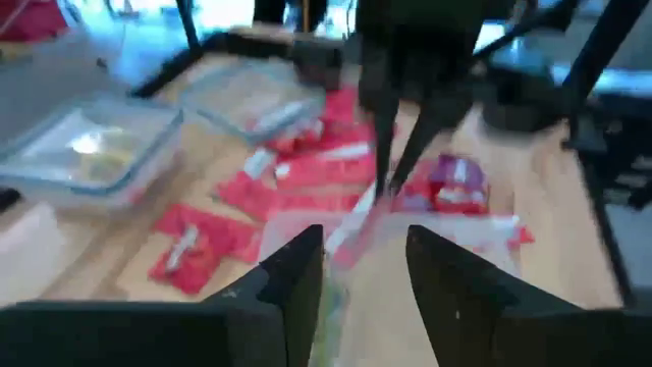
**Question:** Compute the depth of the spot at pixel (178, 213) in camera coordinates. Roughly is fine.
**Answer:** That's 42 centimetres.

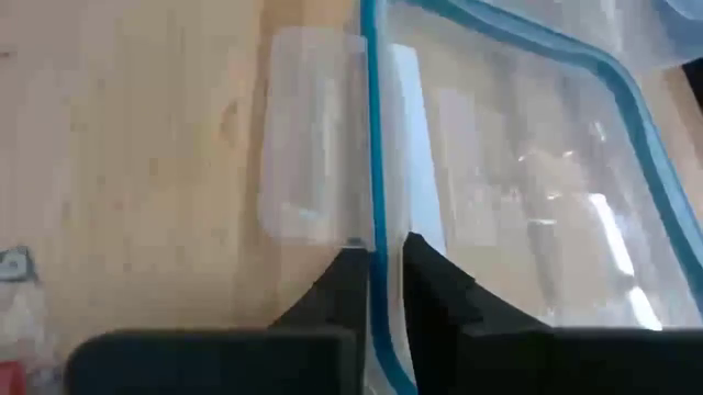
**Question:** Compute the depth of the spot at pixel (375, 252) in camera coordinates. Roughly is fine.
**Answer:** That's 11 centimetres.

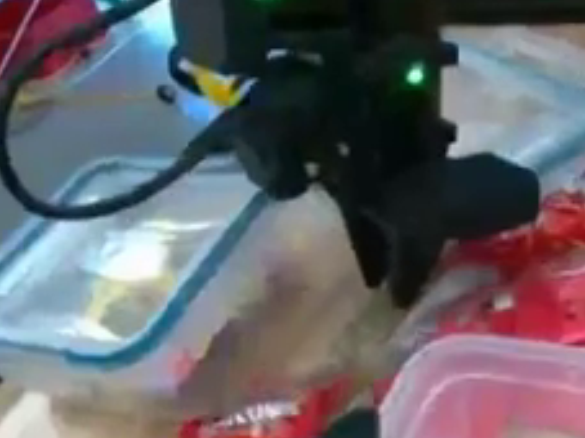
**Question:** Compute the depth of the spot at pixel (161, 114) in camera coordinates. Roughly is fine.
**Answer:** That's 287 centimetres.

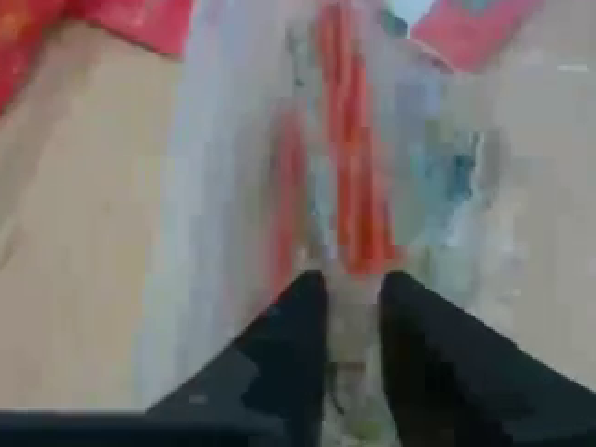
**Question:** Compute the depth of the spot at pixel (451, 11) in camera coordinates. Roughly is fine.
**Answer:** That's 21 centimetres.

